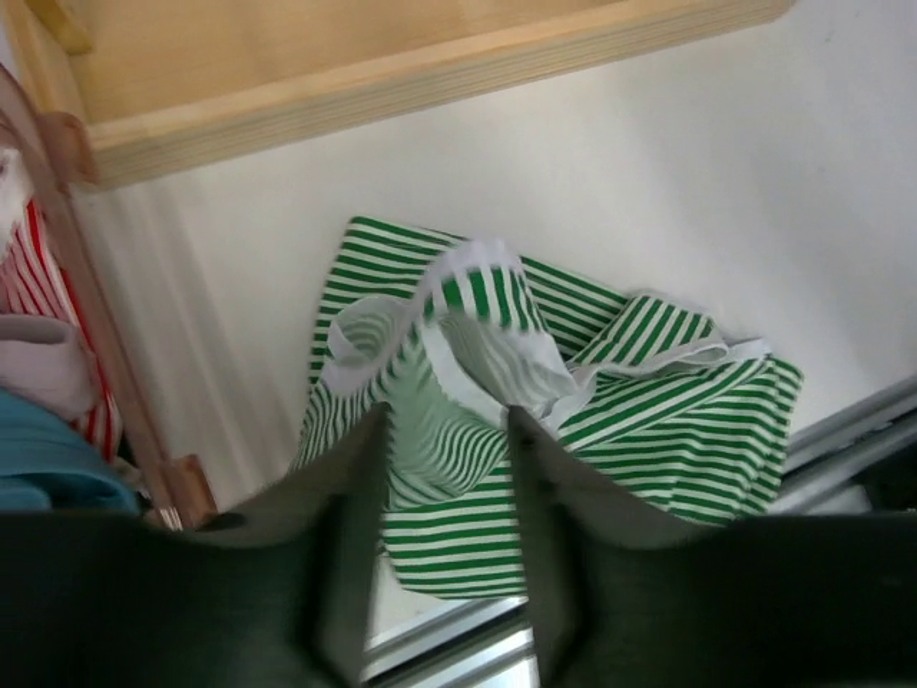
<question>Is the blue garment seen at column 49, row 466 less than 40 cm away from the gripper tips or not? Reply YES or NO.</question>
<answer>YES</answer>
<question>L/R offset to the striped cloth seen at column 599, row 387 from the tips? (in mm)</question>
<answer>right 98 mm</answer>
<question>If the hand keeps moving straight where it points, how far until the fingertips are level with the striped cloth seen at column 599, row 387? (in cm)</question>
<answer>15.1 cm</answer>
